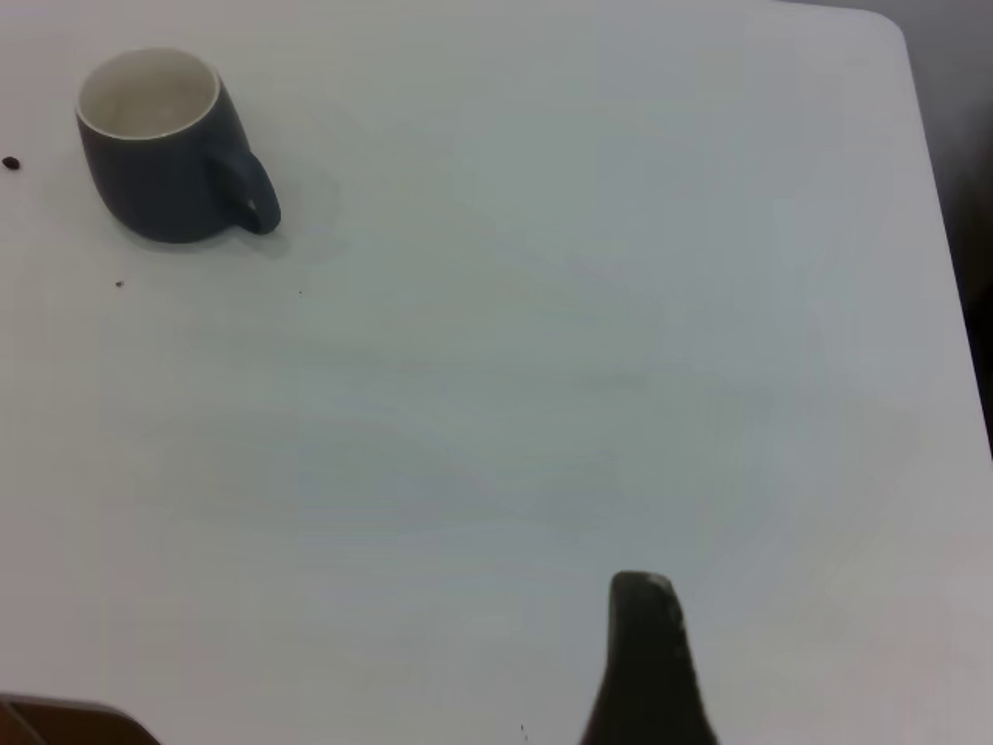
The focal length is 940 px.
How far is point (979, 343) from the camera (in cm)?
80.1
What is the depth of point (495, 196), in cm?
62.9
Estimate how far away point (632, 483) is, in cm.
52.2
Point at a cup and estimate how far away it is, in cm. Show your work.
Position in the image: (174, 166)
Edges: (98, 190), (239, 121)
Span in the image = sqrt((239 - 98)^2 + (190 - 121)^2) = 157 px
Real span: about 9.3 cm
Depth = focal length * real span / span in the image = 940 * 9.3 / 157 = 55.7 cm
